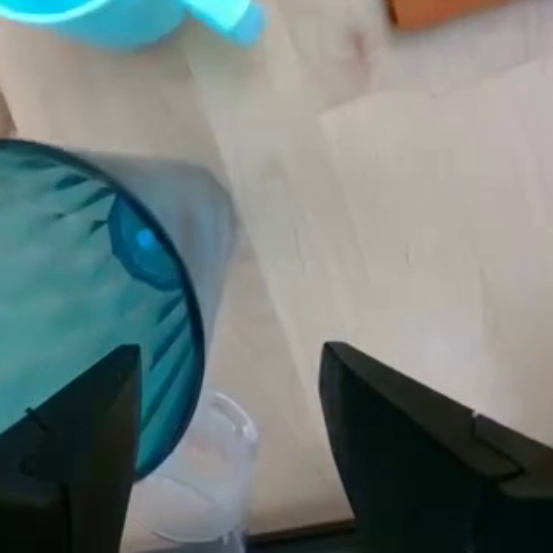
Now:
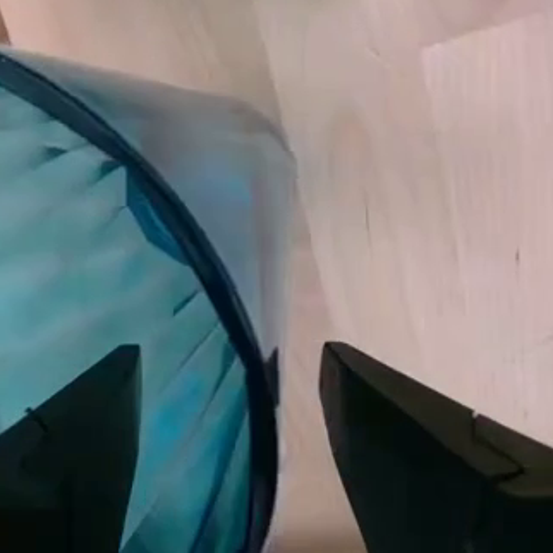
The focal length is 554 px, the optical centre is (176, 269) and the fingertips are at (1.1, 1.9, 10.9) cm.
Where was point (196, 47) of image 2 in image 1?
[159, 124]
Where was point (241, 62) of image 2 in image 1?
[193, 134]
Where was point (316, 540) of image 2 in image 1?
[280, 511]
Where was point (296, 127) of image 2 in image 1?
[236, 179]
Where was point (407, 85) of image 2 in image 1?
[312, 142]
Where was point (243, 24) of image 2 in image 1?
[192, 107]
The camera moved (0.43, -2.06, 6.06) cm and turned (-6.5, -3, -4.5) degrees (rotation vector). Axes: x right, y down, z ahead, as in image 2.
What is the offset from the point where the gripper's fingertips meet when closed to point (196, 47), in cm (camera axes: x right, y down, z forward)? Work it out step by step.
In image 1: (159, 124)
Lens distortion: small
Without the rotation = (159, 124) rotated by (6.5, 3, 4.5) degrees = (202, 55)
Shift in y = 55 - 47 = 8 px, too small to triangulate
Depth ≈ 20.0 cm
Right of the camera = (x - centre x) · depth / focal length = (196 - 176) · 20.0 / 554 = 0.7 cm
Down from the camera = (y - centre y) · depth / focal length = (47 - 269) · 20.0 / 554 = -8.0 cm
Offset = (right, down, depth) - fingertips = (0.7, -8.0, 20.0) - (1.1, 1.9, 10.9) = (-0.4, -9.9, 9.1) cm
Would the fingertips close on that exact spot? no
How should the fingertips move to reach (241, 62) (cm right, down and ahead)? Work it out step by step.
In image 1: (193, 134)
Lens distortion: small
Without the rotation = (193, 134) rotated by (6.5, 3, 4.5) degrees = (237, 68)
Shift in y = 68 - 62 = 6 px, too small to triangulate
Depth ≈ 19.7 cm
Right of the camera = (x - centre x) · depth / focal length = (241 - 176) · 19.7 / 554 = 2.3 cm
Down from the camera = (y - centre y) · depth / focal length = (62 - 269) · 19.7 / 554 = -7.4 cm
Offset = (right, down, depth) - fingertips = (2.3, -7.4, 19.7) - (1.1, 1.9, 10.9) = (1.2, -9.3, 8.8) cm
Would the fingertips close on that exact spot? no
